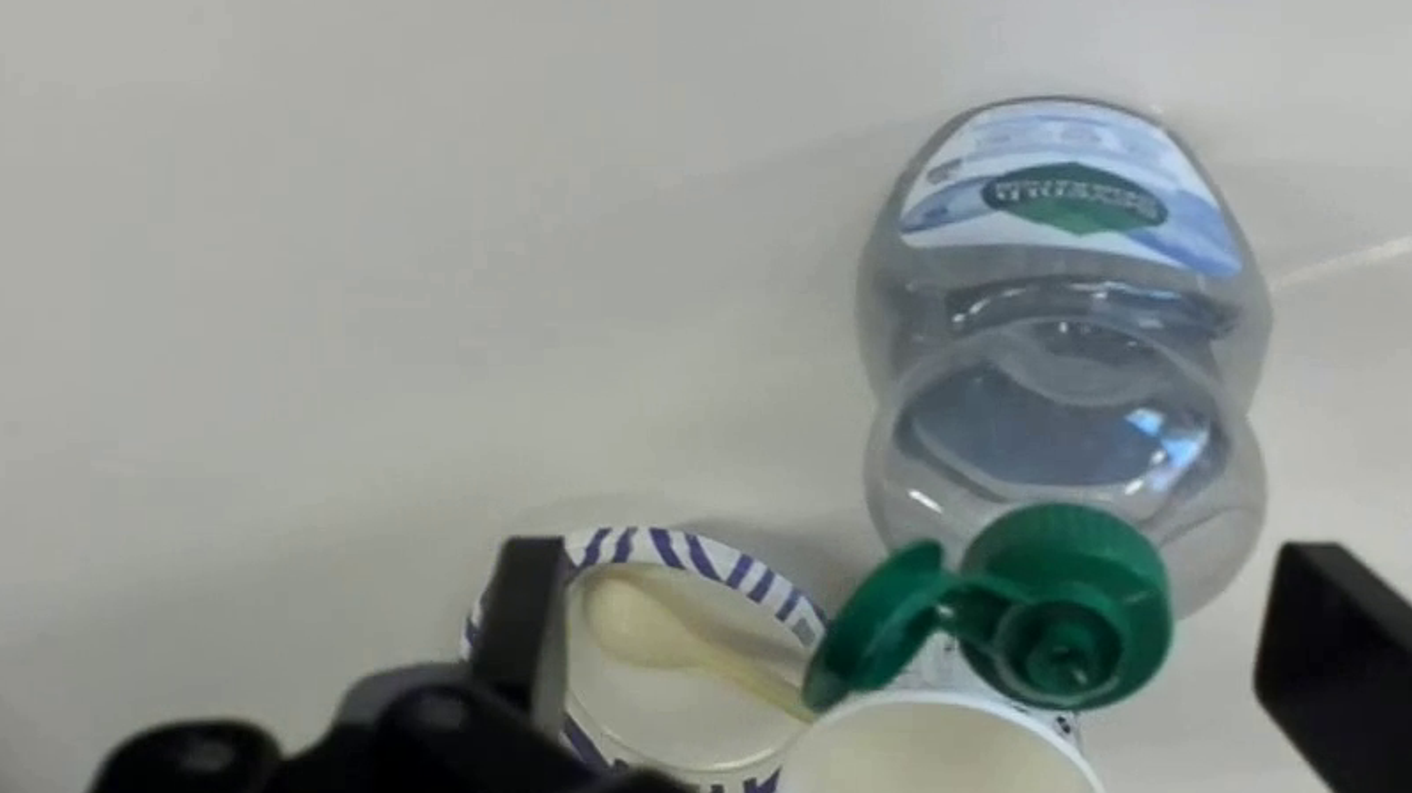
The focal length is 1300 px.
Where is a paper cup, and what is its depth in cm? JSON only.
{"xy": [936, 779], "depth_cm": 33.9}
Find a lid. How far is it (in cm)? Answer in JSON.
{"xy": [1047, 608], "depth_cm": 17.0}
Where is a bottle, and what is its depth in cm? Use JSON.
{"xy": [1062, 284], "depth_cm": 22.9}
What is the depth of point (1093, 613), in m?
0.168
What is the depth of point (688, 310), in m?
0.411
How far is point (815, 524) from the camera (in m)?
0.439
